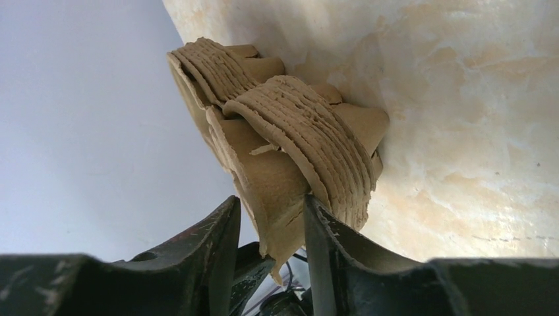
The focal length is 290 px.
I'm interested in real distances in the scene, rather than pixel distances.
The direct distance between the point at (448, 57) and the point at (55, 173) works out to 570 mm.
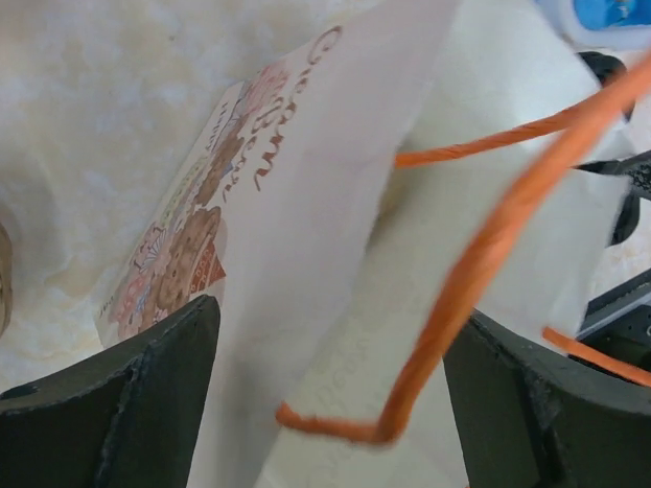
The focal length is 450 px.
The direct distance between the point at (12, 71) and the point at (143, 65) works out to 88 mm.
